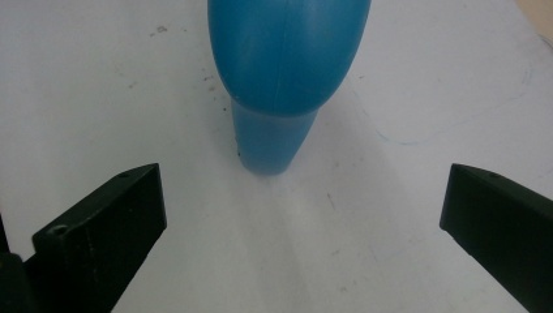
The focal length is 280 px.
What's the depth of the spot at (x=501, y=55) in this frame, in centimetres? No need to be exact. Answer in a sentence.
The spot at (x=501, y=55) lies at roughly 27cm from the camera.

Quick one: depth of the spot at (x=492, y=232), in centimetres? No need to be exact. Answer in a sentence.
The spot at (x=492, y=232) has a depth from the camera of 8cm.

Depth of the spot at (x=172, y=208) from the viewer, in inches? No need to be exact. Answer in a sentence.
The range from the camera to the spot at (x=172, y=208) is 9in.

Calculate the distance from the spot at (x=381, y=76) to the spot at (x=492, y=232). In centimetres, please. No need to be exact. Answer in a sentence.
The distance separating the spot at (x=381, y=76) and the spot at (x=492, y=232) is roughly 21cm.

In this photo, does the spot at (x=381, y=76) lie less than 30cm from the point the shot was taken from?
Yes.

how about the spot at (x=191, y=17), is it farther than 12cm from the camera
Yes.

